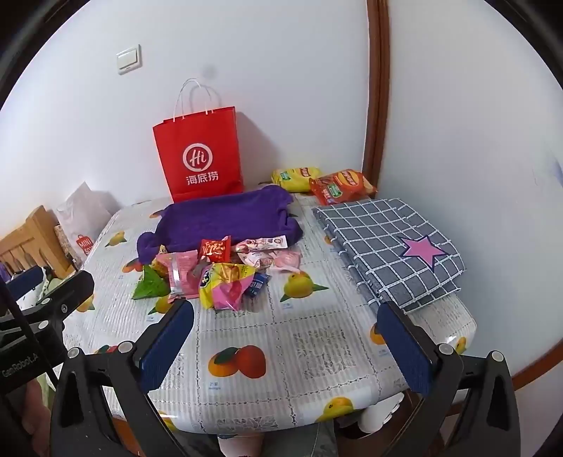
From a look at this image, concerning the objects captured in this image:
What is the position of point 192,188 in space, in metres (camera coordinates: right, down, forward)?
(-0.276, -0.148, 0.589)

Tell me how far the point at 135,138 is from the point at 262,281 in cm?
63.0

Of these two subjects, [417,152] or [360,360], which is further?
[417,152]

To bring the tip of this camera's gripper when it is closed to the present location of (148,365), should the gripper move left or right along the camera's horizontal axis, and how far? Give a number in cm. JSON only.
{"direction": "left", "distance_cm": 5.1}

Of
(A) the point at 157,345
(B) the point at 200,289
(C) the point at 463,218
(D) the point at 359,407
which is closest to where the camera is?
(A) the point at 157,345

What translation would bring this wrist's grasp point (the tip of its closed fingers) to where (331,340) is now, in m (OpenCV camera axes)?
(0.067, 0.114, 0.164)

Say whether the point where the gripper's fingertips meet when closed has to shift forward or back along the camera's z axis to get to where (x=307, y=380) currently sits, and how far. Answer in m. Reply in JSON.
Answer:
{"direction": "forward", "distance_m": 0.116}

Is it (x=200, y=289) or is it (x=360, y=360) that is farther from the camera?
(x=200, y=289)

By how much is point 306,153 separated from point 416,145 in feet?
1.22

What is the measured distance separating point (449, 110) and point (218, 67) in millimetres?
640

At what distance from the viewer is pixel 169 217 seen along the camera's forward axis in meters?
0.53

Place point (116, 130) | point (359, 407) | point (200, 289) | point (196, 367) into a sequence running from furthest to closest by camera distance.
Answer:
point (116, 130)
point (200, 289)
point (196, 367)
point (359, 407)

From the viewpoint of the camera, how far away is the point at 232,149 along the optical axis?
1.780ft

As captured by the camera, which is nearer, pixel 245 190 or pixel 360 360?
pixel 360 360

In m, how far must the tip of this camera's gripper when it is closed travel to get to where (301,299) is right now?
0.24

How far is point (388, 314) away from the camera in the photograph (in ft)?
0.31

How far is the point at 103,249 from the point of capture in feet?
1.53

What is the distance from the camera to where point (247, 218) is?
0.55 meters

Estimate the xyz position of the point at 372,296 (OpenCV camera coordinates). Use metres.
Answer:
(0.145, 0.096, 0.335)

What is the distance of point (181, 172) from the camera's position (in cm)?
54.6

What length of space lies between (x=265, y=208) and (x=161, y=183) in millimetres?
413

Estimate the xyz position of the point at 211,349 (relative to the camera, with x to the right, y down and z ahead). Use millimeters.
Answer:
(-111, 165, 279)

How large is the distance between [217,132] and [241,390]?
56.5 cm

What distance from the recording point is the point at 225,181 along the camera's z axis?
1.962ft

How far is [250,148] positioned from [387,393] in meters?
0.73

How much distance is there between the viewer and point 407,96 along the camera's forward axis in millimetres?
475

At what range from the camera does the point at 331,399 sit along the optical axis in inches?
8.67
